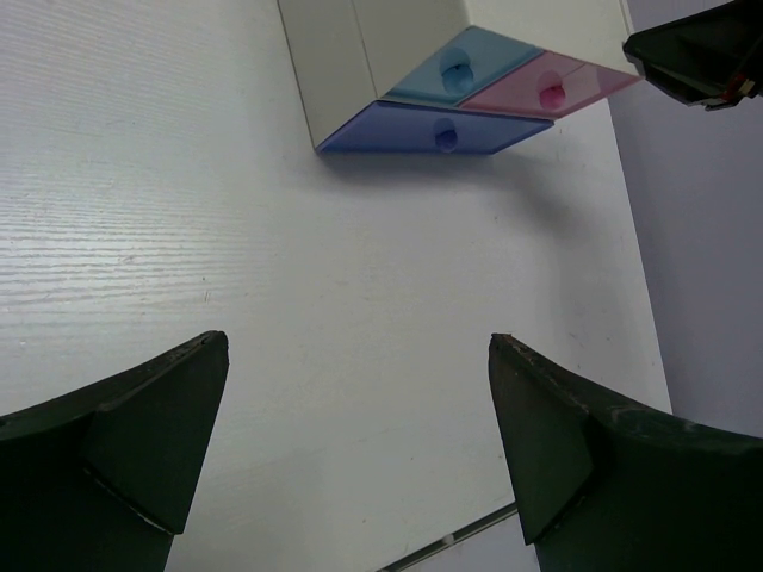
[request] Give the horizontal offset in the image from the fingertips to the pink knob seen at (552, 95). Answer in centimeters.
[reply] 14.2 right
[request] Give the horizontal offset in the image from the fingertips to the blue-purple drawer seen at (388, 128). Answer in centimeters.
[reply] 1.5 right
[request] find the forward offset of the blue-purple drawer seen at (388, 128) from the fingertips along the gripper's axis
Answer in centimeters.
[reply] 23.7
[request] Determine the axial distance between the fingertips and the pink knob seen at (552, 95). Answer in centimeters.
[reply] 26.3
